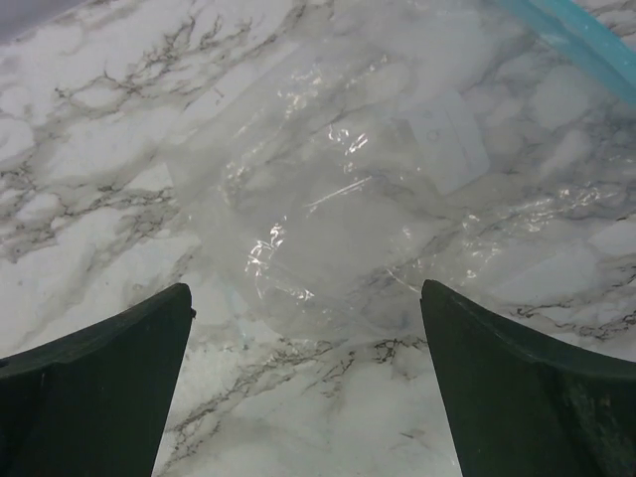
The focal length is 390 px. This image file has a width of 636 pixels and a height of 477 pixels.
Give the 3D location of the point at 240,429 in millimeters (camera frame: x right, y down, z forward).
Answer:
(-55, 130, 266)

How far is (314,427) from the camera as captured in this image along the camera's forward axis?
25.7 centimetres

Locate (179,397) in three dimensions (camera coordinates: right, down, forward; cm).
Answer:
(-10.2, 11.3, 27.9)

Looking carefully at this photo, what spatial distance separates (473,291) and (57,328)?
12.60 inches

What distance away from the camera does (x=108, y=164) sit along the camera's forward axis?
1.093ft

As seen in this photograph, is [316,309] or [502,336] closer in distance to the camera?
[502,336]

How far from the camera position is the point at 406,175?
0.911 feet

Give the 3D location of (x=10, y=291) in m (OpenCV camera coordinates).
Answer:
(-0.264, 0.043, 0.328)

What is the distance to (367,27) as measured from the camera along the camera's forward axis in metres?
0.31

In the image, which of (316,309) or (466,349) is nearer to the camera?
(466,349)

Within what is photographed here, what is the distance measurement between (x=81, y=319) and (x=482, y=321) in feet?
1.03

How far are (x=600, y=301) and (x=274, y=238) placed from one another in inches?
8.51

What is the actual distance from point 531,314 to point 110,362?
0.24m

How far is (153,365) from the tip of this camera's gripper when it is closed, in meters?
0.06

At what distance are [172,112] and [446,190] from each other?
0.23m

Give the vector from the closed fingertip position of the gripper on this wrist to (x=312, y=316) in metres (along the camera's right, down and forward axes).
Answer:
(0.000, 0.033, 0.123)

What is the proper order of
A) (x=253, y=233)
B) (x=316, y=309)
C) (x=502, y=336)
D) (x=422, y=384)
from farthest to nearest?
1. (x=253, y=233)
2. (x=316, y=309)
3. (x=422, y=384)
4. (x=502, y=336)

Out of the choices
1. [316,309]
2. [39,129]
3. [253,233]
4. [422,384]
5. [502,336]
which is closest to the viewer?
[502,336]

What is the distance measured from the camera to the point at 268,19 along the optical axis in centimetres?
32.9

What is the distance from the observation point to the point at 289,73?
1.031 feet

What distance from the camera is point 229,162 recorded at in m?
0.31

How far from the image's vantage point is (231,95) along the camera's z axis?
321 millimetres

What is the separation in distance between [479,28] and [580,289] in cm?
20.0

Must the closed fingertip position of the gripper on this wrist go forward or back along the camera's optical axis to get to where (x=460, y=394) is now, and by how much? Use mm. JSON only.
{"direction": "back", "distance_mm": 40}

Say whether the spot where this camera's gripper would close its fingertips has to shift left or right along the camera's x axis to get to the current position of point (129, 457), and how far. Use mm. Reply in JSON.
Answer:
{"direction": "left", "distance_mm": 44}

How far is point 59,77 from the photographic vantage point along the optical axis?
36.6 cm

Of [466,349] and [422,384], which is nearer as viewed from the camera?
[466,349]
